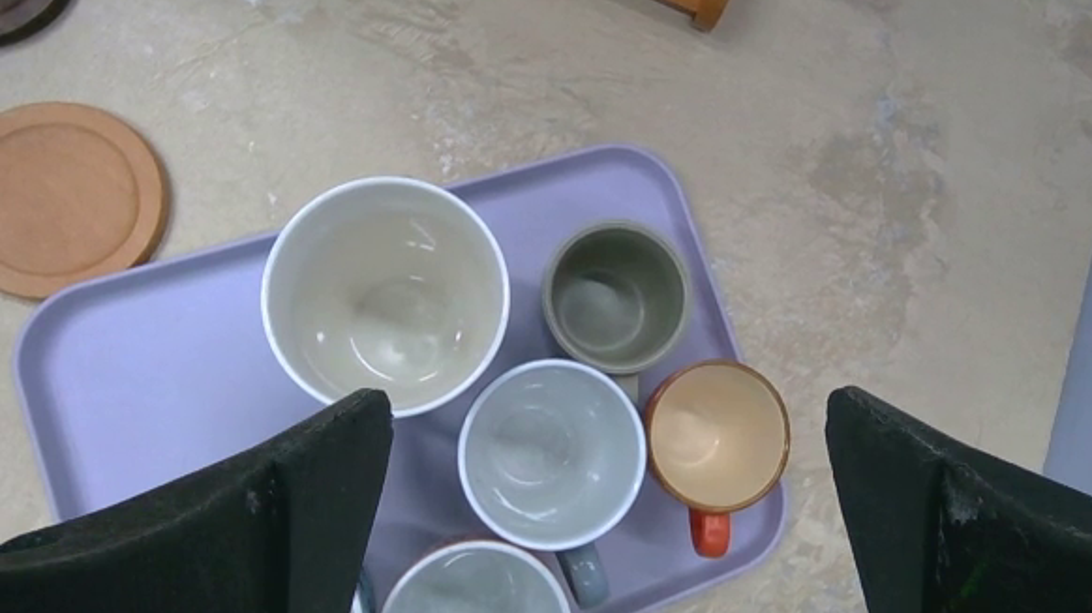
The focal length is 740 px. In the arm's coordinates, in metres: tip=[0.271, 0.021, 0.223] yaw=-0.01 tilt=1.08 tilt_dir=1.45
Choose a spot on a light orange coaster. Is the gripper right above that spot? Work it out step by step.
Light orange coaster: at (85, 201)
Going straight down, the gripper lands at: (531, 429)
Gap right in the image ≈ -0.200 m
Gap up in the image ≈ 0.100 m
Image right, in the arm's axes = (cos(yaw), sin(yaw)) = (cos(-0.01), sin(-0.01)) = (1.000, -0.010)
Image up, in the arm's axes = (-sin(yaw), cos(yaw)) = (0.010, 1.000)
Move = gap right × image right + gap up × image up = -0.200 × (1.000, -0.010) + 0.100 × (0.010, 1.000) = (-0.199, 0.102) m
Target = tip + move = (0.271, 0.021) + (-0.199, 0.102) = (0.072, 0.123) m
Distance to move = √((-0.199)² + 0.102²) = 0.224 m
Lined up (within 0.02 m)? 0.224 ≥ 0.02, so no
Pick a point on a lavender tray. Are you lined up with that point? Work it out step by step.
Lavender tray: at (152, 379)
Going straight down, the gripper lands at: (531, 429)
Gap right in the image ≈ -0.167 m
Gap up in the image ≈ 0.021 m
Image right, in the arm's axes = (cos(yaw), sin(yaw)) = (cos(-0.01), sin(-0.01)) = (1.000, -0.010)
Image up, in the arm's axes = (-sin(yaw), cos(yaw)) = (0.010, 1.000)
Move = gap right × image right + gap up × image up = -0.167 × (1.000, -0.010) + 0.021 × (0.010, 1.000) = (-0.167, 0.023) m
Target = tip + move = (0.271, 0.021) + (-0.167, 0.023) = (0.104, 0.044) m
Distance to move = √((-0.167)² + 0.023²) = 0.169 m
Lined up (within 0.02 m)? 0.169 ≥ 0.02, so no
